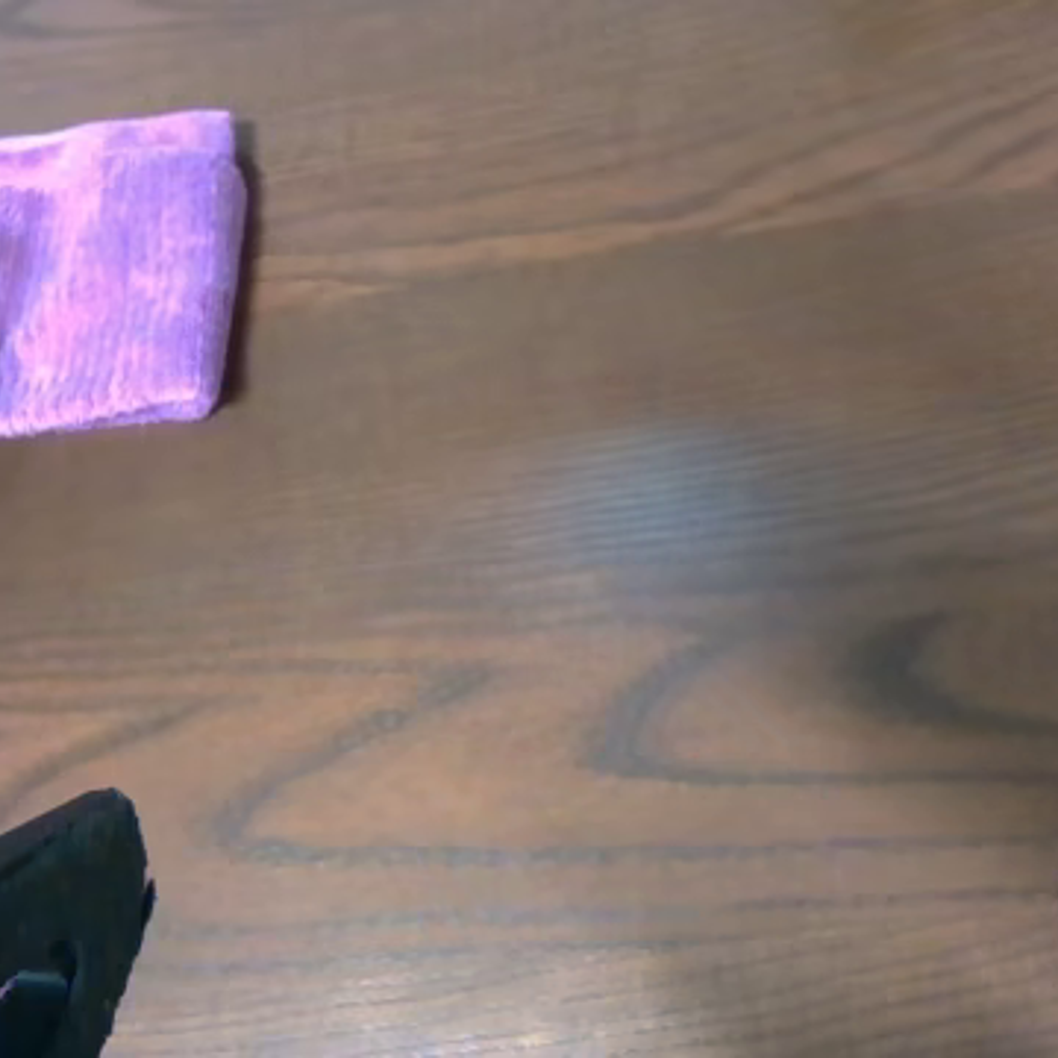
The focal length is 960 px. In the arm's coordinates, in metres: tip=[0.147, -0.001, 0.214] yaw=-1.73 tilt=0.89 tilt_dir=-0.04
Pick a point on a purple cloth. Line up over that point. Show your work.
Purple cloth: at (72, 224)
Where the gripper would land: (702, 951)
Error right in the picture ≈ -0.266 m
Error up in the picture ≈ 0.292 m
Picture right, in the arm's axes = (cos(yaw), sin(yaw)) = (cos(-1.73), sin(-1.73)) = (-0.159, -0.987)
Picture up, in the arm's axes = (-sin(yaw), cos(yaw)) = (0.987, -0.159)
Move = error right × picture right + error up × picture up = -0.266 × (-0.159, -0.987) + 0.292 × (0.987, -0.159) = (0.330, 0.216) m
New position = tip + move = (0.147, -0.001) + (0.330, 0.216) = (0.477, 0.215) m
Length of the move = √(0.330² + 0.216²) = 0.394 m
Already lined up (within 0.02 m)? 0.394 ≥ 0.02, so no
